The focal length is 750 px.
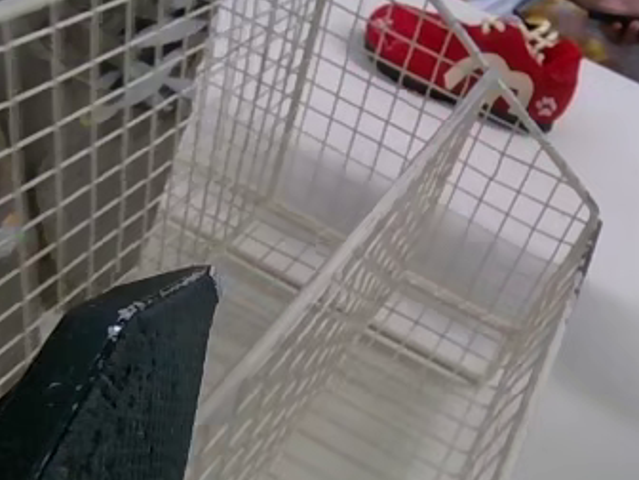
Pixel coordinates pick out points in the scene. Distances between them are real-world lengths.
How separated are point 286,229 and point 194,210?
0.046m

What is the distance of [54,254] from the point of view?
0.251 metres

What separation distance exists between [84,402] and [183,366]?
0.96 inches

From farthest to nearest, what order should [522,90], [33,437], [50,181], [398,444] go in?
[522,90] → [398,444] → [50,181] → [33,437]

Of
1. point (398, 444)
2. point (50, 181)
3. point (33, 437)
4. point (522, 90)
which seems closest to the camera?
point (33, 437)

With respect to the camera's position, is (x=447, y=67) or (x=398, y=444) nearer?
(x=398, y=444)

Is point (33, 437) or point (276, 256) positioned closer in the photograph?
point (33, 437)

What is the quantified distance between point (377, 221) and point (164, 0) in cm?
8.9

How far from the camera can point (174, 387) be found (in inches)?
3.42

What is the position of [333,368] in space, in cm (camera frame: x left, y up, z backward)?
(-0.8, -5.8, -34.3)

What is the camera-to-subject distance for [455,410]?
1.129 ft

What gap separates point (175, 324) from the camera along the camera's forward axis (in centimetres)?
8.8

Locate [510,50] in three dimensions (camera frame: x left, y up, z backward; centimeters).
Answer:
(-14.0, 13.8, -53.2)

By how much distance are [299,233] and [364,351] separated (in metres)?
0.071

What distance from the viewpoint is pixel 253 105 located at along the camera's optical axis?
33.6cm

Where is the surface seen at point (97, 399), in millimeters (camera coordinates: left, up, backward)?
(19, -14, -68)

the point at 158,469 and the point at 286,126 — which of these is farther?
the point at 286,126

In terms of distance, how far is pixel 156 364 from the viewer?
0.266 ft

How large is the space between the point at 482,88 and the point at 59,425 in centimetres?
24.9

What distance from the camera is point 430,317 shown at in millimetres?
384

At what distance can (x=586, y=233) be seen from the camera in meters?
0.291

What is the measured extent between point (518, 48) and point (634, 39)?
532mm

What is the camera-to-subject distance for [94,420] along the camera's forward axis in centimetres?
6.7
